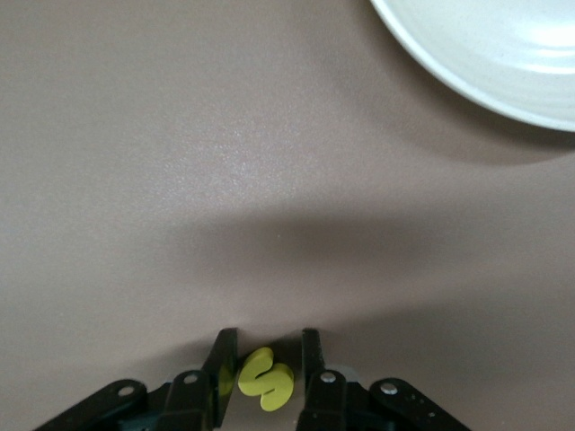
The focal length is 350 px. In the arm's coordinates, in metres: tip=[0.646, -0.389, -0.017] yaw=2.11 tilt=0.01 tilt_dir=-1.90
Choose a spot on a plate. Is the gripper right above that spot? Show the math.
Plate: pixel (504, 53)
Going straight down, the gripper lands at: (268, 350)
Gap right in the picture ≈ 0.103 m
Gap up in the picture ≈ 0.132 m
Picture right, in the arm's axes = (cos(yaw), sin(yaw)) = (cos(2.11), sin(2.11)) = (-0.513, 0.858)
Picture up, in the arm's axes = (-sin(yaw), cos(yaw)) = (-0.858, -0.513)
Move = gap right × picture right + gap up × picture up = 0.103 × (-0.513, 0.858) + 0.132 × (-0.858, -0.513) = (-0.166, 0.021) m
New position = tip + move = (0.646, -0.389) + (-0.166, 0.021) = (0.480, -0.368) m
Distance to move = √((-0.166)² + 0.021²) = 0.167 m
Lined up (within 0.02 m)? 0.167 ≥ 0.02, so no
